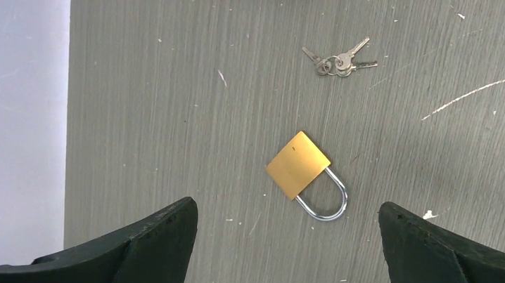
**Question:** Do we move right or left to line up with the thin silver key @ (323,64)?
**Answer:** Right.

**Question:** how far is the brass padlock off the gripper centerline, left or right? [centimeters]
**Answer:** 1.3 cm to the right.

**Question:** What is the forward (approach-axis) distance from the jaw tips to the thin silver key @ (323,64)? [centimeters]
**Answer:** 22.0 cm.

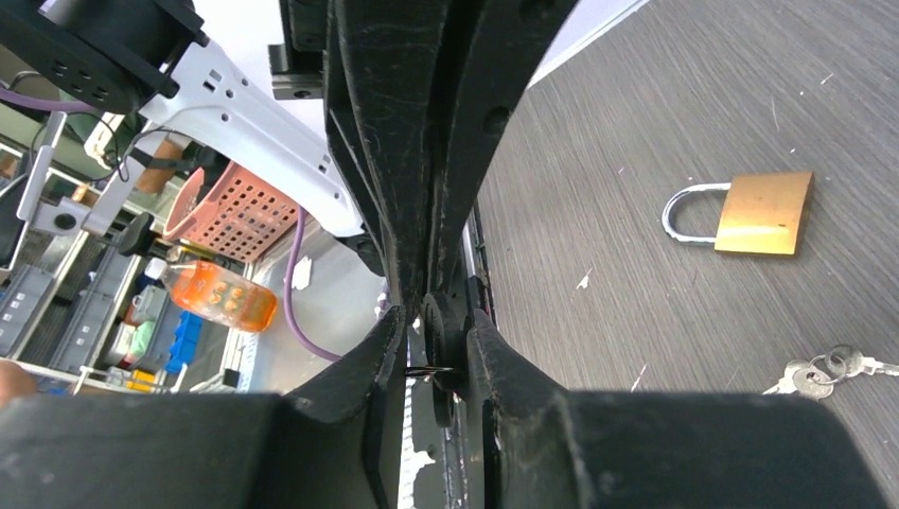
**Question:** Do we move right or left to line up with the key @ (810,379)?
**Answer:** Right.

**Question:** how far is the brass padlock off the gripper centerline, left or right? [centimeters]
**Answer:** 23.6 cm to the right.

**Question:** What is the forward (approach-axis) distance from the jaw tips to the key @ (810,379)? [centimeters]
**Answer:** 4.0 cm.

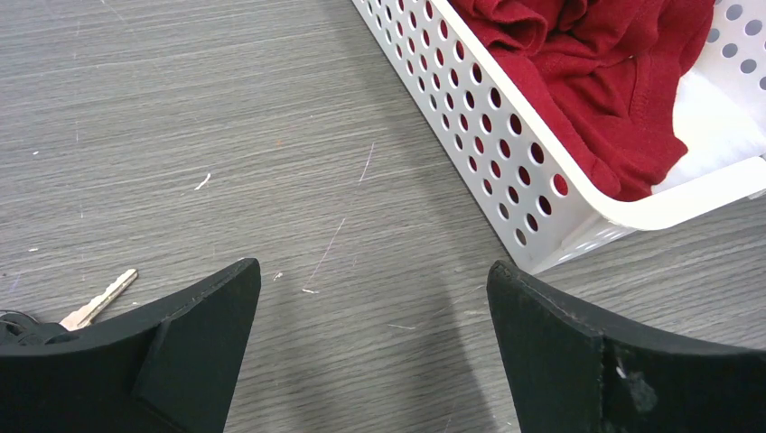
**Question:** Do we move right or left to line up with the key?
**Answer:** Left.

